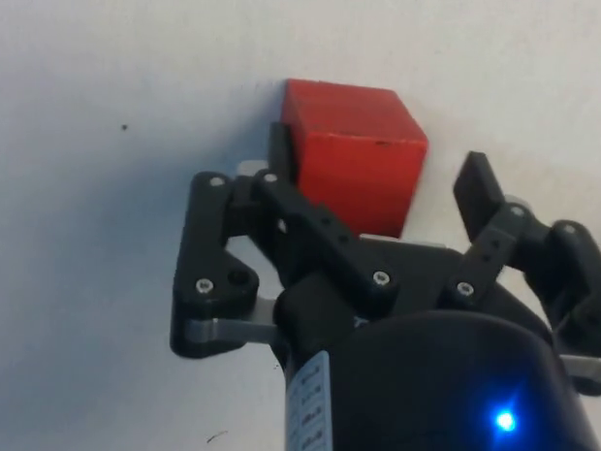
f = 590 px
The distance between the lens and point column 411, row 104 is 26.5 cm.
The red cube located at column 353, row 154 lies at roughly 19.7 cm from the camera.
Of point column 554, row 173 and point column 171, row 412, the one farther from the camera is point column 171, row 412.
